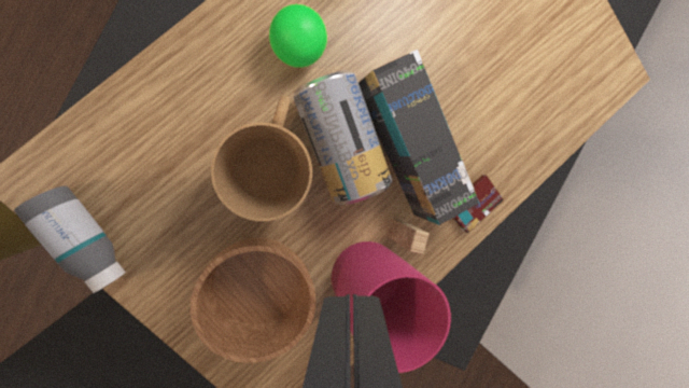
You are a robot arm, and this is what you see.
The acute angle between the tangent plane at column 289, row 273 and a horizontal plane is 0 degrees.
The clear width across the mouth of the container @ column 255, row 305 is 0.10 m.
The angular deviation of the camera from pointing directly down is 13 degrees.
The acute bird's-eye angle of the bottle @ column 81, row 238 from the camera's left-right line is 59 degrees.
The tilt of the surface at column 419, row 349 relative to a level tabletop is 90 degrees.
